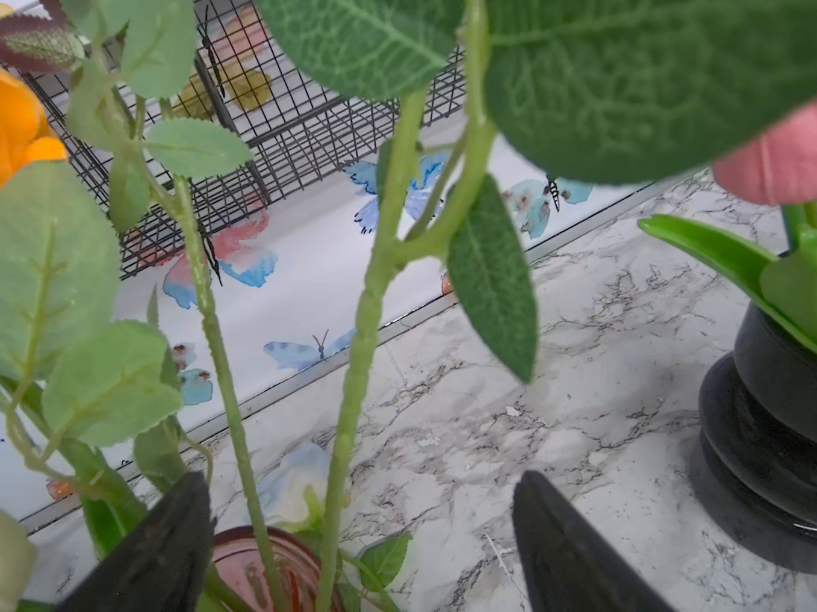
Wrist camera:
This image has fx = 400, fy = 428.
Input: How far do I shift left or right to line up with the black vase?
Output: right: 23.9 centimetres
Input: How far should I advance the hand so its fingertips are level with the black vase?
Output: around 7.9 centimetres
